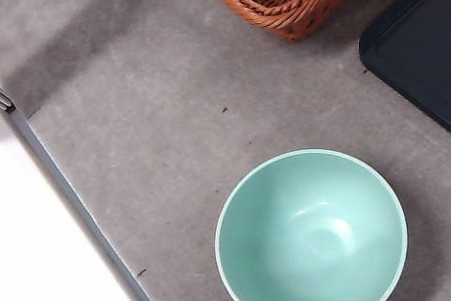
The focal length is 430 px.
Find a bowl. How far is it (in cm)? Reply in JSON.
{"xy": [310, 240], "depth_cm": 32.5}
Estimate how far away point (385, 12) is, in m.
0.36
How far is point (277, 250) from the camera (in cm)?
32.7
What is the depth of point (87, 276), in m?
0.37
